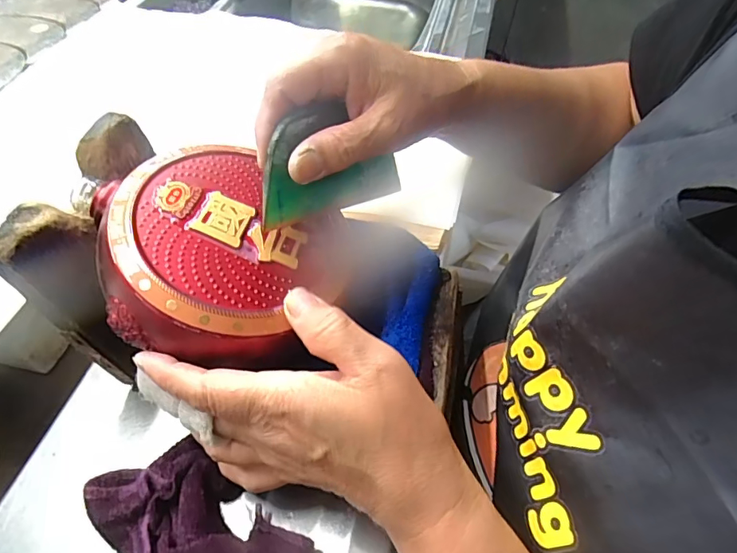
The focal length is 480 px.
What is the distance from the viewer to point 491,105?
29.8cm

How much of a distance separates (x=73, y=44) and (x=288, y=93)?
21.16 inches

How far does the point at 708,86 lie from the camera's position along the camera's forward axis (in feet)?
0.742

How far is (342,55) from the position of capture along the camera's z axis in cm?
23.5

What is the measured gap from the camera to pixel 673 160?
226mm

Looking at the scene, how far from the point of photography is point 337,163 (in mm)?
245

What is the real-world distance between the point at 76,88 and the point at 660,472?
0.704m

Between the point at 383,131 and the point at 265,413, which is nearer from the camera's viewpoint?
the point at 265,413

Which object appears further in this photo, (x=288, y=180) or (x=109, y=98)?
(x=109, y=98)

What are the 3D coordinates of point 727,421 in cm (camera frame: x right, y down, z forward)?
(11.5, 4.7, 16.5)

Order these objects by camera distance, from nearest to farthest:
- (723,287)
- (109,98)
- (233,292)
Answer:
(723,287) → (233,292) → (109,98)

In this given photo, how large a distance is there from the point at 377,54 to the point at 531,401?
18.4 cm

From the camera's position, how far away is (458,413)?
1.154ft

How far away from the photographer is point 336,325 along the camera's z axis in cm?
21.4

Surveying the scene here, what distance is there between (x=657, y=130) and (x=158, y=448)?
1.059ft

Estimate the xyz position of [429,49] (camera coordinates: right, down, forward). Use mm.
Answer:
(77, -294, 625)

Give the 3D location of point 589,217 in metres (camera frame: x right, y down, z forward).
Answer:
(0.113, -0.030, 0.256)

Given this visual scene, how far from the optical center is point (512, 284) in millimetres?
337

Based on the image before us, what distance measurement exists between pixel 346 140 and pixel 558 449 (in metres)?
0.174

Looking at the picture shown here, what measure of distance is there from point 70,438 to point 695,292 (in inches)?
13.25

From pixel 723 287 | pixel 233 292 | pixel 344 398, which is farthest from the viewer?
pixel 233 292

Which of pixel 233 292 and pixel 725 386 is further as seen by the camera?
pixel 233 292

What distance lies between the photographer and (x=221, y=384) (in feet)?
0.687
